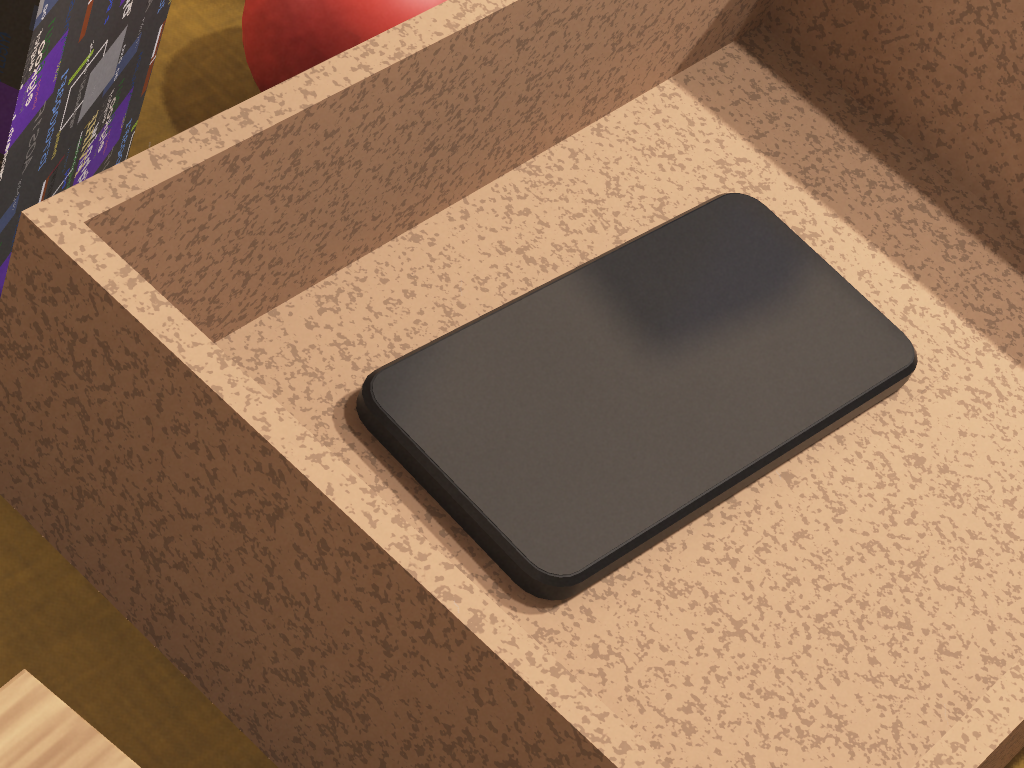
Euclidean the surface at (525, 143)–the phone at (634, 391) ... 0.082 meters
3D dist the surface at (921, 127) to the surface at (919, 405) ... 0.103 meters
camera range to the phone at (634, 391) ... 0.590 meters
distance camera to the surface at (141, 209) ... 0.496 meters
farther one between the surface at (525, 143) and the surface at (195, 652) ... The surface at (525, 143)
